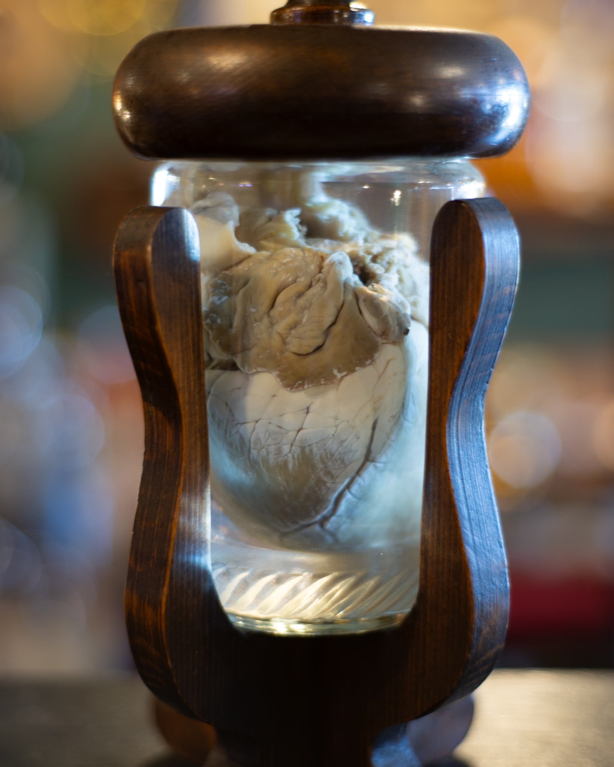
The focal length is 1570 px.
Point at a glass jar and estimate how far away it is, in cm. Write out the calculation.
Position in the image: (317, 381)
Edge pixels: (313, 166), (317, 630)
Size in the image = sqrt((317 - 313)^2 + (630 - 166)^2) = 464 px
True size: about 18.1 cm
Depth = focal length * true size / size in the image = 1570 * 18.1 / 464 = 61.2 cm
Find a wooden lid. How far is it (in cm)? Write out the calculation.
Position in the image: (319, 94)
Edge pixels: (114, 94), (528, 91)
Size in the image = sqrt((528 - 114)^2 + (94 - 91)^2) = 414 px
True size: about 14.9 cm
Depth = focal length * true size / size in the image = 1570 * 14.9 / 414 = 56.5 cm
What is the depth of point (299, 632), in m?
0.628
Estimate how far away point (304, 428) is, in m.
0.603
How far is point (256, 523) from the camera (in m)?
0.627
